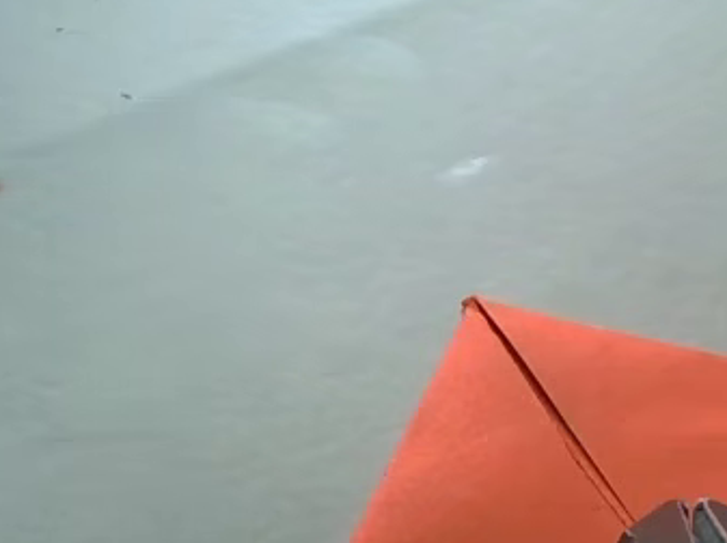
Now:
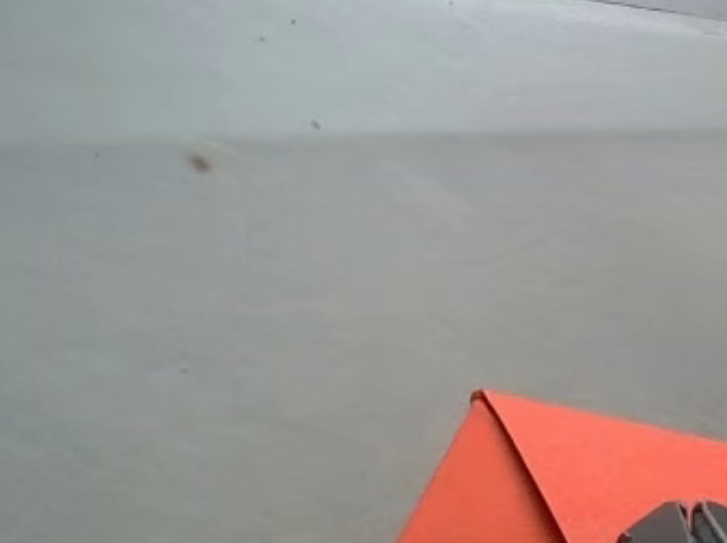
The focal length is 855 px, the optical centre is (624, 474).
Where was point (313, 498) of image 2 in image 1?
[135, 517]
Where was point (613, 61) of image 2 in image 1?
out of view
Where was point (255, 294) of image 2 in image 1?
[61, 307]
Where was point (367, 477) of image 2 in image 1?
[201, 472]
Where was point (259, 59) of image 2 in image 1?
[57, 50]
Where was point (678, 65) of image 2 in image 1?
out of view
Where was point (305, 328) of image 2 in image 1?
[122, 325]
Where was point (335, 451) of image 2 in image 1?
[161, 454]
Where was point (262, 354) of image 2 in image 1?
[68, 371]
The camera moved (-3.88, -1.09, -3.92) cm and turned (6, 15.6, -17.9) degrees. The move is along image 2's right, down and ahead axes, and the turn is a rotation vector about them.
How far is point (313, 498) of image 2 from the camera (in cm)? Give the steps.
Same point in image 1: (135, 517)
Lens distortion: small
Corrected for the turn = (135, 517) rotated by (-6, -15.6, 17.9) degrees = (-241, 396)
Shift in x = -241 - 313 = -554 px
Pixels from centre = -241 - 624 = -865 px
Depth = (focal length · move right - pixels from centre · move ahead) / shift = (855 · (-3.88) - (-865) · (-3.92)) / (-554) = (-3317.4 - 3390.8) / (-554) = -6708.2 / (-554) = 12.1 cm
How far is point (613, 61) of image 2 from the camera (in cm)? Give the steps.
Same point in image 1: out of view, so can't triangulate
Depth by eye ≈ 24.9 cm
